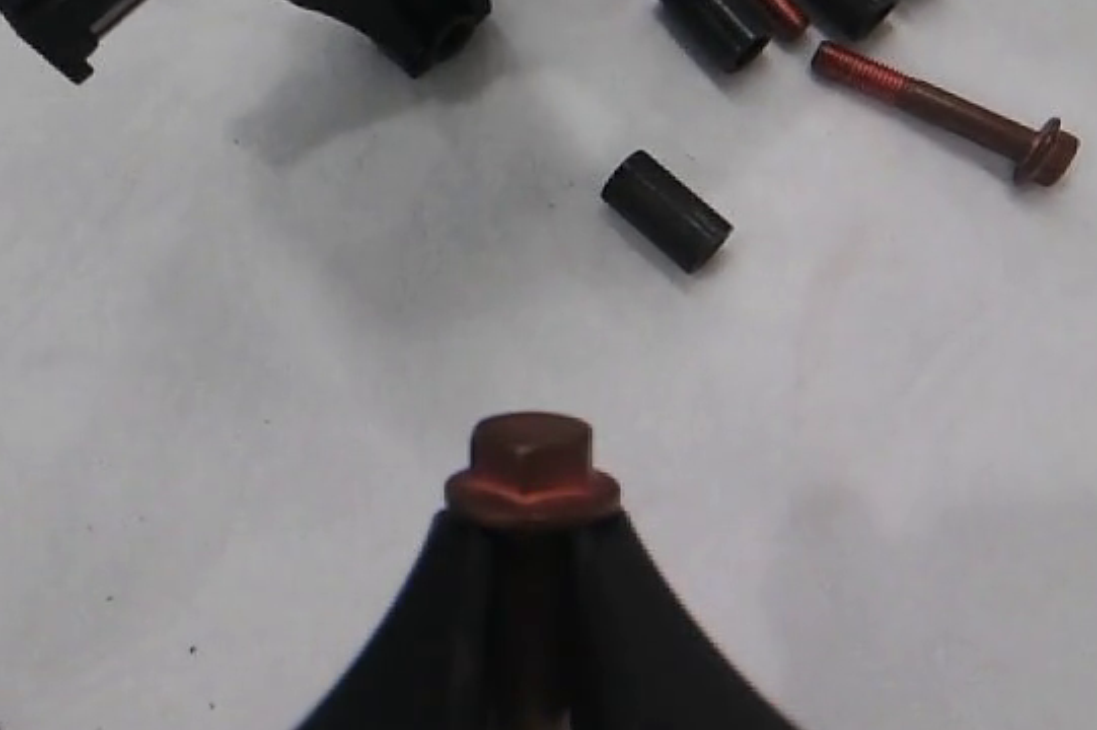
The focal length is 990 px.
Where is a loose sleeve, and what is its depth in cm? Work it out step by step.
Location: (666, 209)
Edge pixels: (615, 168), (715, 254)
Apparent span = sqrt((715 - 615)^2 + (254 - 168)^2) = 132 px
Actual span: about 3.5 cm
Distance = focal length * actual span / apparent span = 990 * 3.5 / 132 = 26.2 cm
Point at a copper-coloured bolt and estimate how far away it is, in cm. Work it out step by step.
Location: (534, 463)
Edge pixels: (459, 472), (601, 472)
Apparent span = 601 - 459 = 142 px
Actual span: about 1.6 cm
Distance = focal length * actual span / apparent span = 990 * 1.6 / 142 = 11.2 cm
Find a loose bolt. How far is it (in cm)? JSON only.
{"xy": [949, 114], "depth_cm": 27.9}
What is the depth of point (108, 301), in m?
0.276
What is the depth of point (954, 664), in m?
0.247
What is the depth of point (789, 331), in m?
0.271
